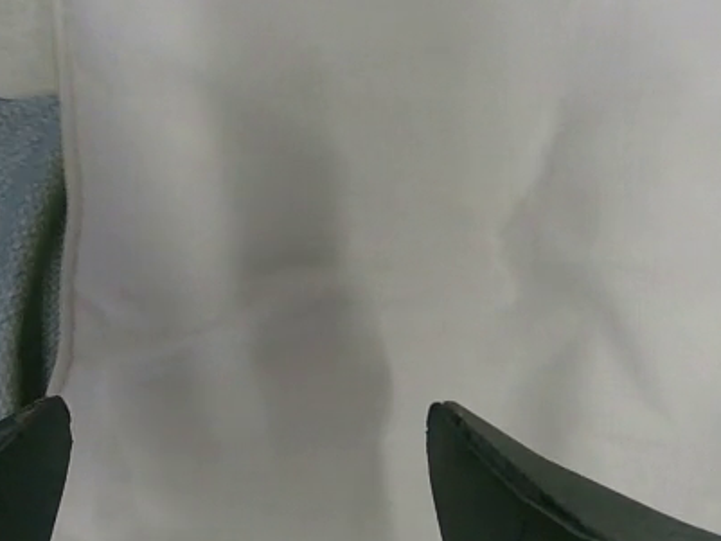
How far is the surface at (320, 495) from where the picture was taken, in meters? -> 0.233 meters from the camera.
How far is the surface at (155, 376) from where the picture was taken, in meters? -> 0.218 meters from the camera.
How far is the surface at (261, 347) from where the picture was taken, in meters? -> 0.223 meters from the camera.
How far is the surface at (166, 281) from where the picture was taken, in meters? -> 0.210 meters from the camera.
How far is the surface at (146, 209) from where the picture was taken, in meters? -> 0.205 meters from the camera.
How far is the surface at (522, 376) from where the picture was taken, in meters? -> 0.242 meters from the camera.
